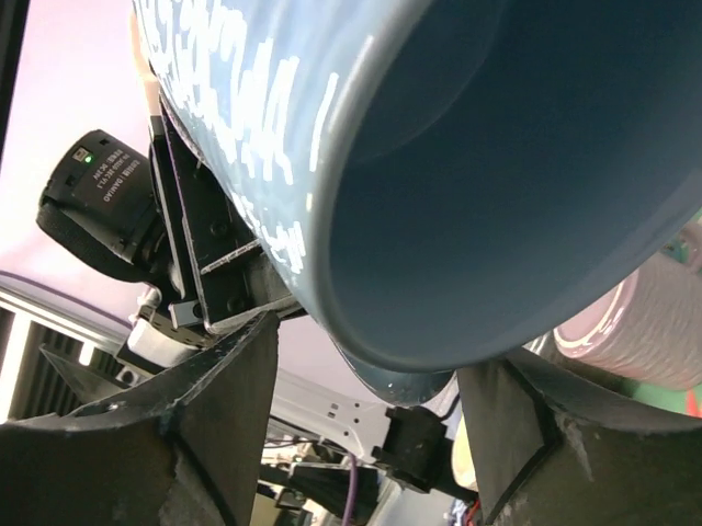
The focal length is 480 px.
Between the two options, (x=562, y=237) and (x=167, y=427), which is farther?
(x=562, y=237)

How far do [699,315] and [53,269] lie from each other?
3.204 feet

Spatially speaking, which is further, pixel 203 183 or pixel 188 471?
pixel 203 183

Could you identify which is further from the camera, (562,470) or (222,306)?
(222,306)

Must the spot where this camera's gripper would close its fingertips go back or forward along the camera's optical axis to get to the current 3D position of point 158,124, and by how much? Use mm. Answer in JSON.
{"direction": "forward", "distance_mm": 48}

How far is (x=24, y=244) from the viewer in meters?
0.875

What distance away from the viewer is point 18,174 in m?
0.824

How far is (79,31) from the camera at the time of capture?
0.739 m

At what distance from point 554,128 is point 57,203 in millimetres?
236

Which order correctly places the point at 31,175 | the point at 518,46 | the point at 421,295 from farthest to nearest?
the point at 31,175
the point at 518,46
the point at 421,295

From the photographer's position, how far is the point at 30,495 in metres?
0.048

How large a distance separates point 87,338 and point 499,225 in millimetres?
968

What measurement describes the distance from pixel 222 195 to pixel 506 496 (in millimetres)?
145

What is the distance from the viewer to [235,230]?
0.187m

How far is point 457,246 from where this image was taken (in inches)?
4.15

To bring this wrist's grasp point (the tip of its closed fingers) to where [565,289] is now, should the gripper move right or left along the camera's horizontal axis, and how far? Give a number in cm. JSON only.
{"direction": "right", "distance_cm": 3.9}

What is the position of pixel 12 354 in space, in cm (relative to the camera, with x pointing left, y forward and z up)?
(160.4, 229.7, -43.5)

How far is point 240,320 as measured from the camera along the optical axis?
181mm

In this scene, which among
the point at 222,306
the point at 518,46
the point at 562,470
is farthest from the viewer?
the point at 222,306

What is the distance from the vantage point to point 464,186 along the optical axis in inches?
4.54

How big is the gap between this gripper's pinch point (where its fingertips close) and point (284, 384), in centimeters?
43.5

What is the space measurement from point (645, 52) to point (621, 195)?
0.094ft

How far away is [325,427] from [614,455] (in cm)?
52.2

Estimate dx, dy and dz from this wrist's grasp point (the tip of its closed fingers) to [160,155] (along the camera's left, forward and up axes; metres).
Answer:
(0.083, 0.050, 0.062)

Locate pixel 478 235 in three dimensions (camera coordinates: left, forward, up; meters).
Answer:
(-0.029, 0.107, 0.006)

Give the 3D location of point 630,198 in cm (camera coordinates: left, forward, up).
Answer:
(-5.8, 9.5, 1.3)

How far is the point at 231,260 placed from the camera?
6.95 inches
